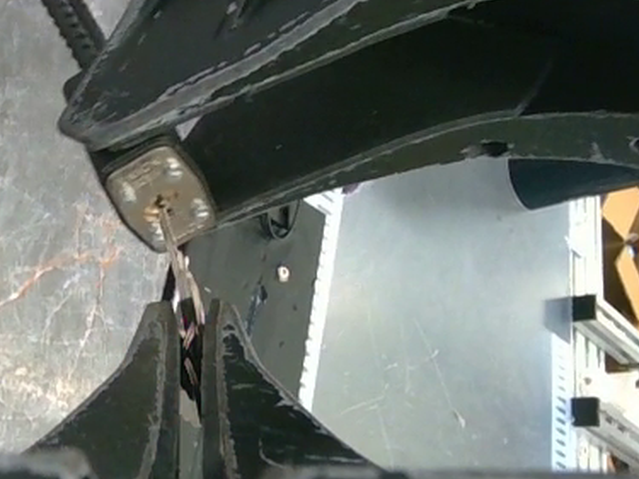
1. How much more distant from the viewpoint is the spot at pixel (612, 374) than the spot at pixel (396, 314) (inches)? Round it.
11 inches.
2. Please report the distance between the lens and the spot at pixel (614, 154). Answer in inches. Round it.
7 inches.
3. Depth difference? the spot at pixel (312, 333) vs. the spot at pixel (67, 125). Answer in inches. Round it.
15 inches.
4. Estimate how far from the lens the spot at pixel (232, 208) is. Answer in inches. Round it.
7 inches.
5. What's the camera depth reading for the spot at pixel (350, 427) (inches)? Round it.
21 inches.
